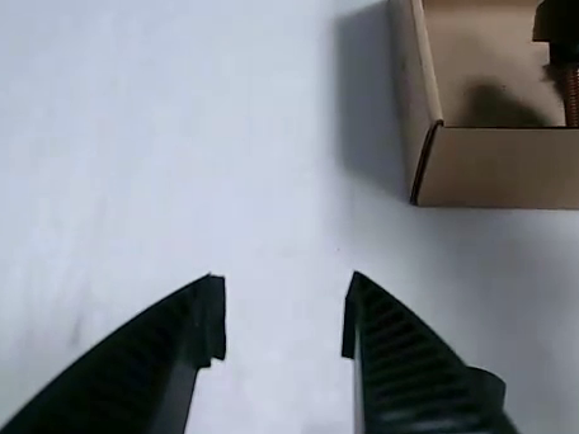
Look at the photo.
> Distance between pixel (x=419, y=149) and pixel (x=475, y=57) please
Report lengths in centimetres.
approx 10.4 cm
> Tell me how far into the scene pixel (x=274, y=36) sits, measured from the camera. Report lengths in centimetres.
It's 32.0 cm away.
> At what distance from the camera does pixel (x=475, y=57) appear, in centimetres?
30.4 cm.
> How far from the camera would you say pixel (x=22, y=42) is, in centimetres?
32.1 cm or so.
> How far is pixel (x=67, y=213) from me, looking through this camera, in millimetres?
Its depth is about 250 mm.
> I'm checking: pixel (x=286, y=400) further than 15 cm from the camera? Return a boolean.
true
